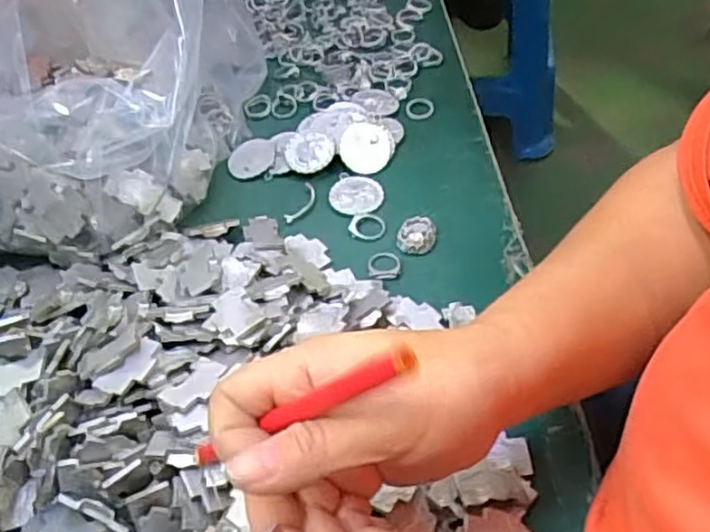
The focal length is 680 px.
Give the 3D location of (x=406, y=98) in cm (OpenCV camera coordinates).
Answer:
(4.0, -13.3, 53.7)

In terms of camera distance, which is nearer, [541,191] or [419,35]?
[419,35]

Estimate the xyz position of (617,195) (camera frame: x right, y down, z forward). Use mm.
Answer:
(128, -34, 333)

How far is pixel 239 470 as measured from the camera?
21.7 centimetres

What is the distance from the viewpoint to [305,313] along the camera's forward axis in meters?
0.384

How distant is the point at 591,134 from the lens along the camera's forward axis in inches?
57.21

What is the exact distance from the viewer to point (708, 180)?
0.912 feet

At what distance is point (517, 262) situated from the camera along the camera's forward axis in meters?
0.428

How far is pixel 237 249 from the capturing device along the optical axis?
0.438m

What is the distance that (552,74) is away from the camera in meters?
1.330

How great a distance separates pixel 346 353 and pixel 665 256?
0.499 ft

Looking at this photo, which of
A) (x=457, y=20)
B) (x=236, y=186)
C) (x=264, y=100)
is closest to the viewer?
(x=236, y=186)

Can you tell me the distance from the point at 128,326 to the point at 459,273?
0.200 meters

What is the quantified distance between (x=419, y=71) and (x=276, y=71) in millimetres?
121

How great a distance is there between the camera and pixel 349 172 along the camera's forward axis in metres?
0.488

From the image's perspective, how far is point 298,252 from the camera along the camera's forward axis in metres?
0.447

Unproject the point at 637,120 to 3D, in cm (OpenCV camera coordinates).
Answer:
(61.2, -31.5, 147.4)

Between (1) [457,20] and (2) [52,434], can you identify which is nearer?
(2) [52,434]

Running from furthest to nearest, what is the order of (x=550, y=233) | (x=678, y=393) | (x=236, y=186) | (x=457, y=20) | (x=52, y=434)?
(x=550, y=233) → (x=457, y=20) → (x=236, y=186) → (x=52, y=434) → (x=678, y=393)

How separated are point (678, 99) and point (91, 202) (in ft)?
4.627

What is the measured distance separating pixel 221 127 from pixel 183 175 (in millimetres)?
71

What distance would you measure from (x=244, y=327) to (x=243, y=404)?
0.408 feet

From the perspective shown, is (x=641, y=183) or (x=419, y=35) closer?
(x=641, y=183)
